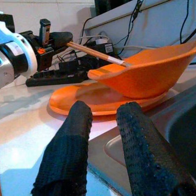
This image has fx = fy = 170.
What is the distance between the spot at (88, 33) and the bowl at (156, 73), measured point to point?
Roughly 31.5 in.
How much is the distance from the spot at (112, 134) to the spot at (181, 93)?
Roughly 6.7 in.
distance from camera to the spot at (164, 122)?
Roughly 8.1 in.
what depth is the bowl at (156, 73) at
Roughly 8.0 in.
